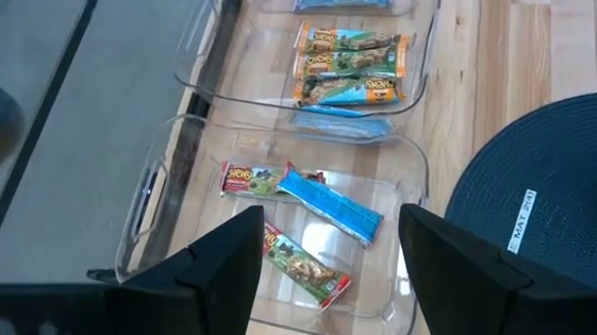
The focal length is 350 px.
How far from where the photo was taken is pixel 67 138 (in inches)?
64.64

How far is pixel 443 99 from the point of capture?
1.303 ft

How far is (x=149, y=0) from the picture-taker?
1813 millimetres

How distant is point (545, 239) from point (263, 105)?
1.122 ft

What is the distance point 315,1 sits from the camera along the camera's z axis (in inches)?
18.28

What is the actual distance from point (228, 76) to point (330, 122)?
172 mm

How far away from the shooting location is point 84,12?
189.6 cm

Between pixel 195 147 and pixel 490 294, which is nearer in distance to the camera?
pixel 490 294

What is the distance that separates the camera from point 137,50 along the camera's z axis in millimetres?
1717

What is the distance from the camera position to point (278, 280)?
1.215ft

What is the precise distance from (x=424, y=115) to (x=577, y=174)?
0.531ft

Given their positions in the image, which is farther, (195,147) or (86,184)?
(86,184)

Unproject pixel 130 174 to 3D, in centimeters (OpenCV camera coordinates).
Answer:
(-73.2, 3.2, 150.4)

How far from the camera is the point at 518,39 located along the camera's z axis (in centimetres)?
40.0

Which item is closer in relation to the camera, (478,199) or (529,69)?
(478,199)

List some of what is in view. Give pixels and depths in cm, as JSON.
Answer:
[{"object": "dark mat", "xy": [587, 169], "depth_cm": 34.0}, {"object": "white tag", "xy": [523, 220], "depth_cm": 33.9}]

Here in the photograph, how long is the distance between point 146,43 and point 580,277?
1.886 metres

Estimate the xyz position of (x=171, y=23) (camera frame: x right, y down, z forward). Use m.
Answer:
(-0.639, -0.726, 1.727)
